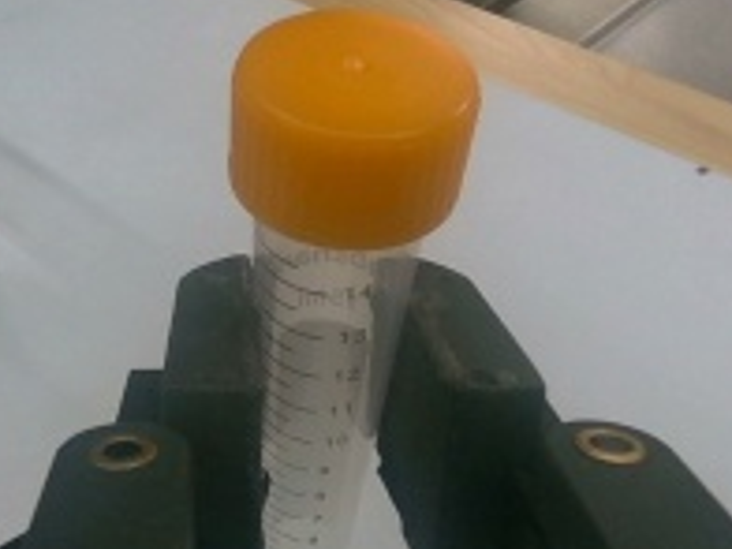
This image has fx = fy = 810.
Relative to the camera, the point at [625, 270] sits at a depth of 301 mm.
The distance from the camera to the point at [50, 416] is 224 mm.
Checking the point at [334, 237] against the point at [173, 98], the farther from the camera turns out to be the point at [173, 98].
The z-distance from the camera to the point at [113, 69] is 365 mm.
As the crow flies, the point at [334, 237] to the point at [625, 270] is 254 mm.
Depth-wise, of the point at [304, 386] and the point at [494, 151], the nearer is the point at [304, 386].
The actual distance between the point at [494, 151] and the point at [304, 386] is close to 279 mm.
